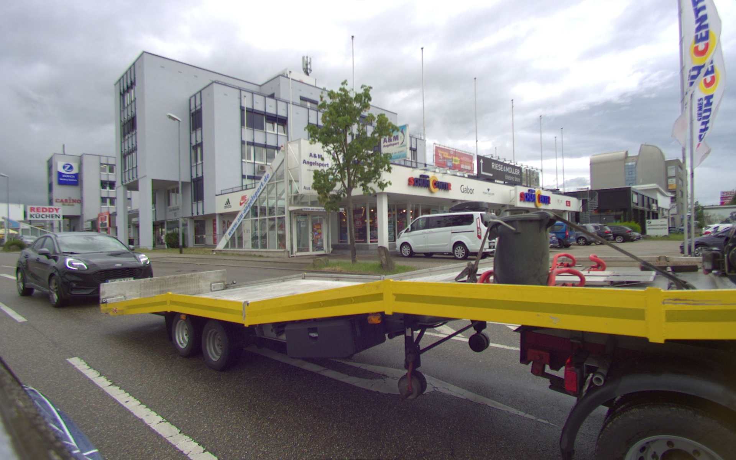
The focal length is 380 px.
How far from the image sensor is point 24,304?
8.19 m

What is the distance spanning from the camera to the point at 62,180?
69479 millimetres

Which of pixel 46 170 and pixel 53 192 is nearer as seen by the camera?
pixel 53 192

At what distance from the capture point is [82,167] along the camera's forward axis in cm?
7021

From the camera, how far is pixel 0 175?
150 feet

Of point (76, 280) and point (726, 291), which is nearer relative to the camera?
point (726, 291)

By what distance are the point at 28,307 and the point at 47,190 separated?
88190 mm

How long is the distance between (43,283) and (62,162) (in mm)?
79138

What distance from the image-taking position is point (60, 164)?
69.4 metres

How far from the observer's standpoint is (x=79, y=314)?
7.03 metres

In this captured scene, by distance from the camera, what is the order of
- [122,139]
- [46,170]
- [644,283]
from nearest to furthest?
1. [644,283]
2. [122,139]
3. [46,170]

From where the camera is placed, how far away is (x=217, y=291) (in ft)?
24.3

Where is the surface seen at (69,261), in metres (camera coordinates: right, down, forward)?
(-5.91, 0.64, 7.72)

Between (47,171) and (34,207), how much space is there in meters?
32.2

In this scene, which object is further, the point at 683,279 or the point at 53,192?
the point at 53,192

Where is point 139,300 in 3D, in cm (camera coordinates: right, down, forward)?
(-369, 116, 635)

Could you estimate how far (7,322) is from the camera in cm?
645

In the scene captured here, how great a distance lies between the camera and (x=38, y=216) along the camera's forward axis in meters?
51.2

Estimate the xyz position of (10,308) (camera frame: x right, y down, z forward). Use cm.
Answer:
(-713, 158, 775)

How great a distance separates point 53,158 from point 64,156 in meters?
2.33

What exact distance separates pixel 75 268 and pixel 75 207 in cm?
7929

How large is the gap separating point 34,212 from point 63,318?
58.5 m

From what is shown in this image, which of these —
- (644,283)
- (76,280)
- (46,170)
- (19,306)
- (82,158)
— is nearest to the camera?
(644,283)
